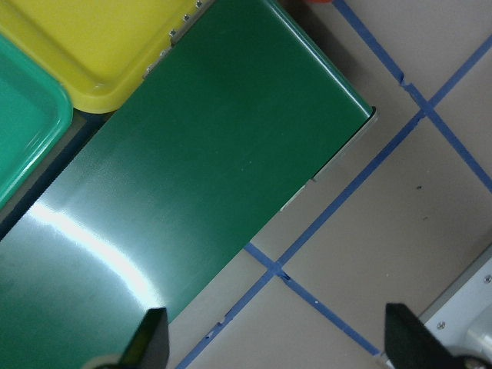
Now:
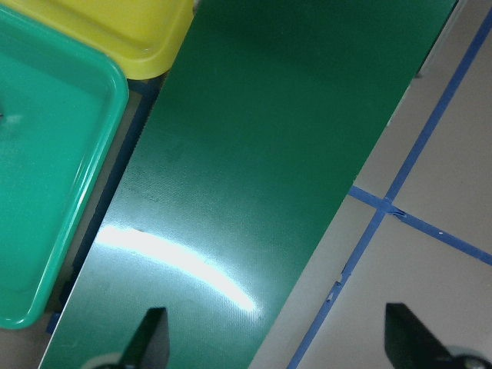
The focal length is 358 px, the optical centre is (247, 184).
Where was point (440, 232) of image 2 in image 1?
[316, 301]
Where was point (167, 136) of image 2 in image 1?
[91, 172]
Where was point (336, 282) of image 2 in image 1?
[218, 323]
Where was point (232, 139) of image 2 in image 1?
[147, 189]
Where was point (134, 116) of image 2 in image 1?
[74, 136]
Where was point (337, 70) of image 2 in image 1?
[248, 158]
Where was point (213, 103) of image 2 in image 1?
[138, 155]
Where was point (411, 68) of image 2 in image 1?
[307, 172]
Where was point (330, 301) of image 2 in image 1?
[209, 338]
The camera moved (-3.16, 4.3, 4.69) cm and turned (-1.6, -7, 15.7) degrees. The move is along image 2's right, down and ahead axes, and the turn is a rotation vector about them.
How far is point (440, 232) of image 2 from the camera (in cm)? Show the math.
Match in image 1: (316, 301)
Lens distortion: small
Corrected for the turn = (316, 301) rotated by (1.6, 7, -15.7) degrees = (390, 265)
Shift in x = 390 - 440 = -50 px
Pixels from centre = 390 - 247 = 143 px
Depth = (focal length * move right - pixels from centre * move ahead) / shift = (358 * (-3.16) - 143 * 4.69) / (-50) = (-1131.28 - 670.67) / (-50) = -1801.95 / (-50) = 36.0 cm
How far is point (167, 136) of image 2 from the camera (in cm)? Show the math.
Match in image 1: (91, 172)
Lens distortion: small
Corrected for the turn = (91, 172) rotated by (1.6, 7, -15.7) degrees = (141, 198)
Shift in y = 198 - 136 = 62 px
Pixels from centre = 198 - 184 = 14 px
Depth = (focal length * move down - pixels from centre * move ahead) / shift = (358 * 4.3 - 14 * 4.69) / 62 = (1539.4 - 65.66) / 62 = 1473.74 / 62 = 23.8 cm
